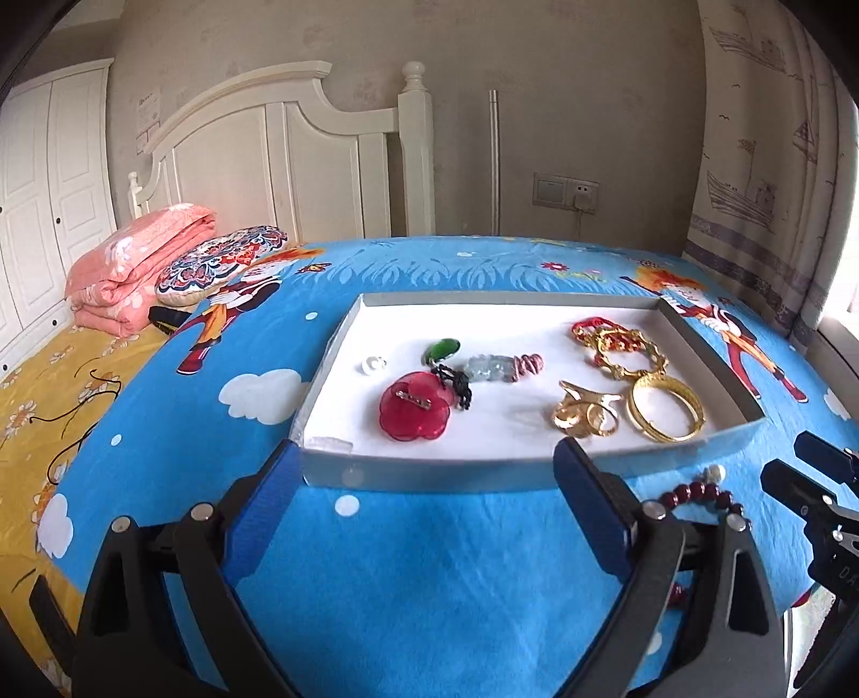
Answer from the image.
**Question:** Is the breadth of the red translucent apple pendant smaller than 60mm? Yes or no?
**Answer:** yes

**Question:** Given the red translucent apple pendant and the blue cartoon bedsheet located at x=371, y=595, return the one closer to the camera.
**Answer:** the blue cartoon bedsheet

